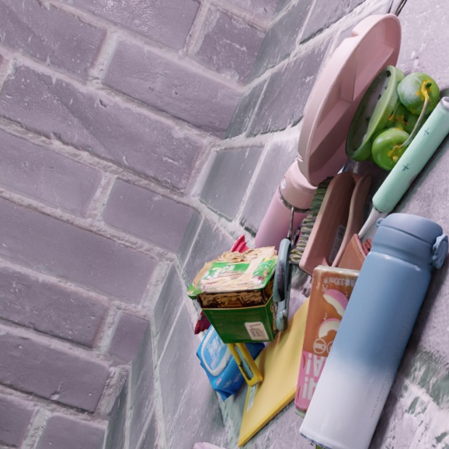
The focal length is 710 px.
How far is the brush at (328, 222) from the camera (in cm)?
89.1
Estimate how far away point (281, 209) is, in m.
1.038
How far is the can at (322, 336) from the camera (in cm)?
69.6
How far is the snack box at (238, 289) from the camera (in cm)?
100.9
